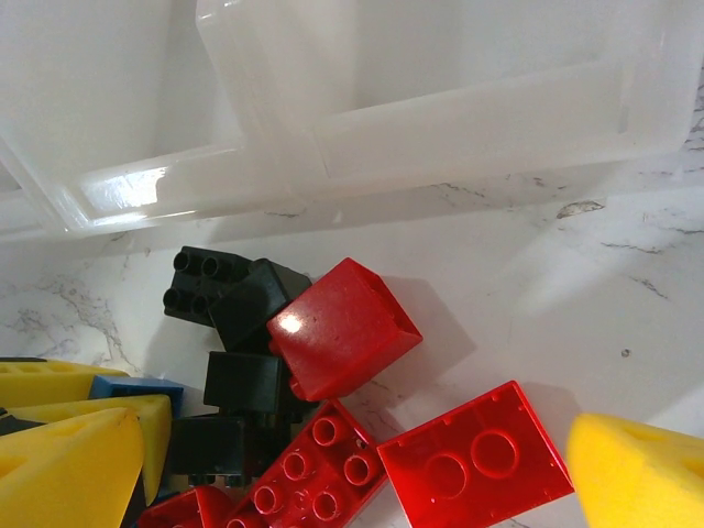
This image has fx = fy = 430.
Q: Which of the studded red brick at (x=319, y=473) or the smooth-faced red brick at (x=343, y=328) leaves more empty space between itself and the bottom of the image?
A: the smooth-faced red brick
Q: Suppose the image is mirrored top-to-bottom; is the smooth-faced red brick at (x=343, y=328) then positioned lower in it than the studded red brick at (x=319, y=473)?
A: yes
